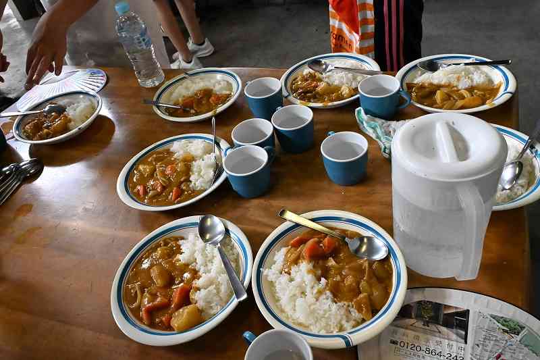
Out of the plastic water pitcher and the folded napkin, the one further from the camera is the folded napkin.
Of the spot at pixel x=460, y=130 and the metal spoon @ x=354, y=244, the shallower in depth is the spot at pixel x=460, y=130.
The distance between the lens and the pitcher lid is 0.658 m.
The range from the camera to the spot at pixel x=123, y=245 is 0.985 m.
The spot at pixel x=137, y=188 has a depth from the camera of 1.081 m.
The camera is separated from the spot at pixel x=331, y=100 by 1.177 m.
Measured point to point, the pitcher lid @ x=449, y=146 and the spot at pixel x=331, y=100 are 0.544 m apart.
